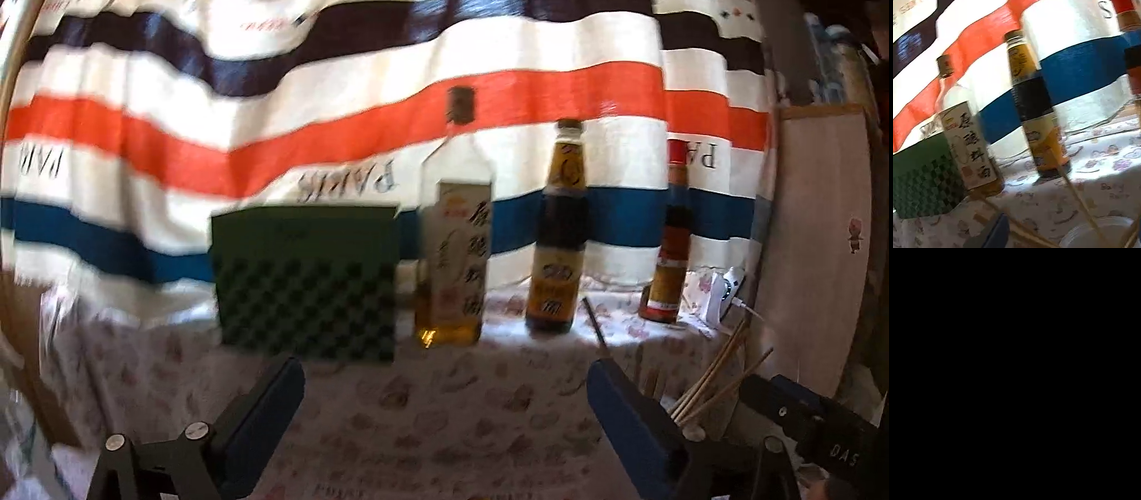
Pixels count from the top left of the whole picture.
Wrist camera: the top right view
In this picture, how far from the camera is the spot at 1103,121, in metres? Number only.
0.275
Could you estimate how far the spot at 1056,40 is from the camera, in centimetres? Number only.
27.5
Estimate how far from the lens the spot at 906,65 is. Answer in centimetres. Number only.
43.4
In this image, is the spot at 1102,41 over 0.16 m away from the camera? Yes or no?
yes
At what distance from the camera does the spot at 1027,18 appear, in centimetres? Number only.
29.1
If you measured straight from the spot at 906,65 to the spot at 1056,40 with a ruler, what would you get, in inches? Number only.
13.0
